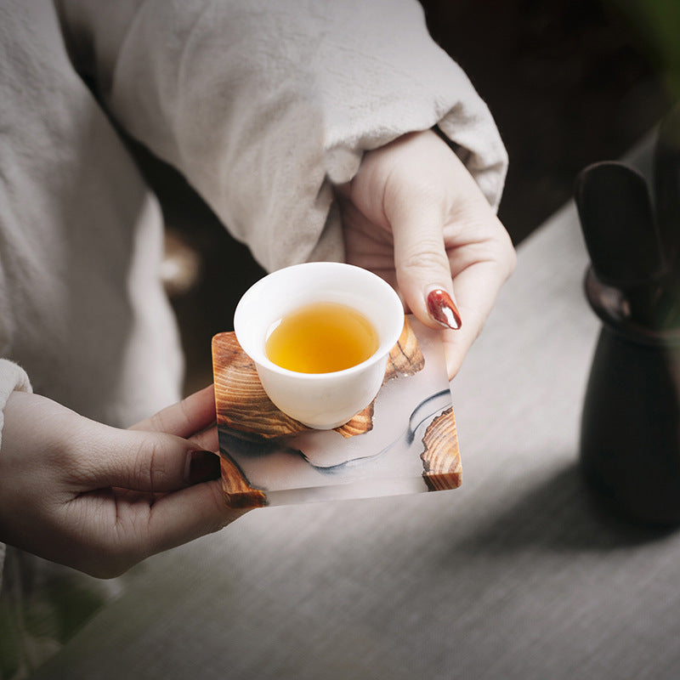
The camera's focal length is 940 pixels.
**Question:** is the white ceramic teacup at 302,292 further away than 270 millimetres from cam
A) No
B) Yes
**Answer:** B) Yes

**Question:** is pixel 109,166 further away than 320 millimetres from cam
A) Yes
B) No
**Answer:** A) Yes

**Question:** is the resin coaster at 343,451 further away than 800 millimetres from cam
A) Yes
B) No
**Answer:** B) No

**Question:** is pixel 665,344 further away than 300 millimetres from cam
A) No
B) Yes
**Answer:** B) Yes

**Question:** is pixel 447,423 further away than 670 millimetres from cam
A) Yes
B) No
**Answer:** B) No

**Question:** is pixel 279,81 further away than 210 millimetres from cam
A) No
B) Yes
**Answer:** B) Yes

